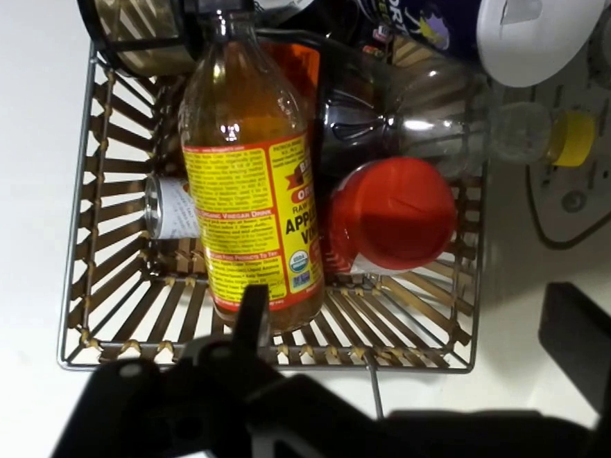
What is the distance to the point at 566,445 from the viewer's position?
87 mm

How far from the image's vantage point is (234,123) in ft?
0.808

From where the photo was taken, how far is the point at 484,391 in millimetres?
411

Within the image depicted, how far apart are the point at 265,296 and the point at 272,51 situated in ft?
0.694

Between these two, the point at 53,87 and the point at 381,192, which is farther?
the point at 53,87

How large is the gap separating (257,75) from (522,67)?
0.477 ft

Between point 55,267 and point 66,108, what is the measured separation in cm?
10.6

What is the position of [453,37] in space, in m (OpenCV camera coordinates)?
(0.082, -0.106, 0.283)

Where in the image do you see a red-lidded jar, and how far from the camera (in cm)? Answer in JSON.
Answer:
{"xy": [398, 213], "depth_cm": 28.1}

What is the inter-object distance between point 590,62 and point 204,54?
32.2 cm

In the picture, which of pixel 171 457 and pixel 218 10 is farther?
pixel 218 10

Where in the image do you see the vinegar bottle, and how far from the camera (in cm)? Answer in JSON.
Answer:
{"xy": [248, 217], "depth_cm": 25.5}

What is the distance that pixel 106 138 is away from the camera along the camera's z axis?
0.278 meters

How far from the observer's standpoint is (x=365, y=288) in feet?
1.209

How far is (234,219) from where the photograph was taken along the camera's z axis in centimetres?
25.6

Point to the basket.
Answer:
(421,304)

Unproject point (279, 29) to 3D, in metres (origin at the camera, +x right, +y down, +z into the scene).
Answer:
(-0.016, -0.125, 0.321)

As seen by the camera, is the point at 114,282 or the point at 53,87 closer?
the point at 114,282

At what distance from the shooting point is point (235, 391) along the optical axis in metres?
0.101

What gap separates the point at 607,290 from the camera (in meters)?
0.413
